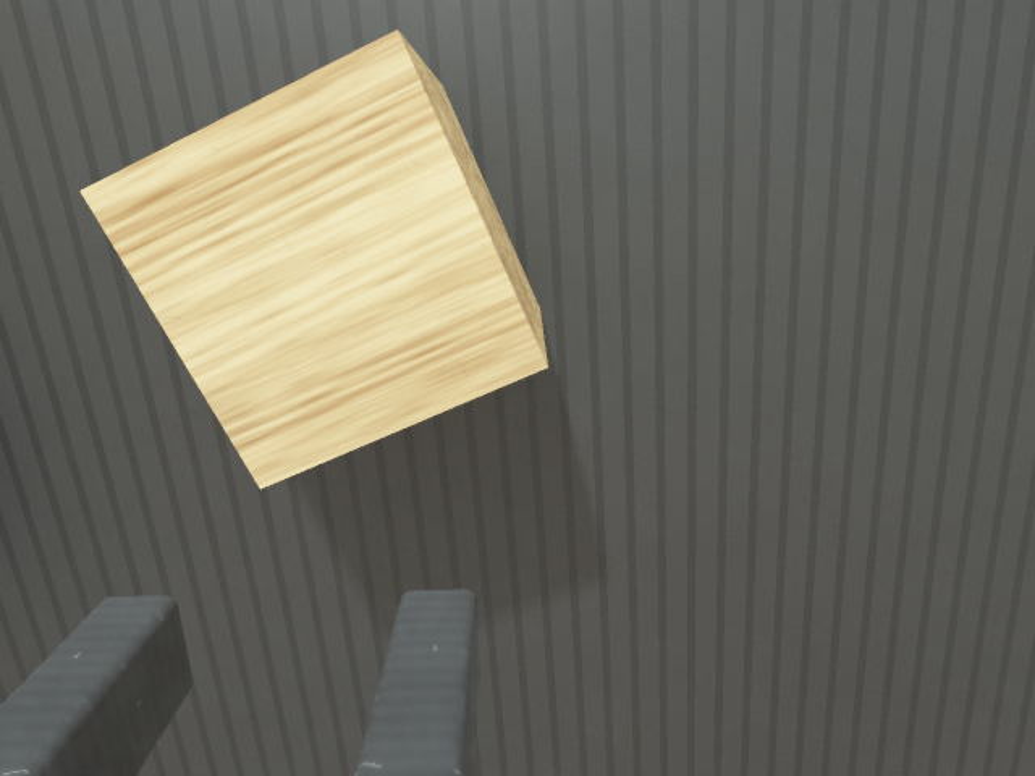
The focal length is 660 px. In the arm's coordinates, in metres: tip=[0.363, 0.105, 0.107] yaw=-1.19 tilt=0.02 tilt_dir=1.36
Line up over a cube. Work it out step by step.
Cube: at (327, 262)
Spot straight below the gripper: (410, 414)
Offset right in the image ~ -0.001 m
Offset up in the image ~ 0.050 m
Image right, in the arm's axes = (cos(yaw), sin(yaw)) = (cos(-1.19), sin(-1.19)) = (0.372, -0.928)
Image up, in the arm's axes = (-sin(yaw), cos(yaw)) = (0.928, 0.372)
Move = offset right * image right + offset up * image up = -0.001 * (0.372, -0.928) + 0.050 * (0.928, 0.372) = (0.046, 0.020) m
New position = tip + move = (0.363, 0.105) + (0.046, 0.020) = (0.409, 0.125) m
Length of the move = sqrt(0.046**2 + 0.020**2) = 0.050 m
Lined up already (within 0.02 m)? 0.050 >= 0.02, so no
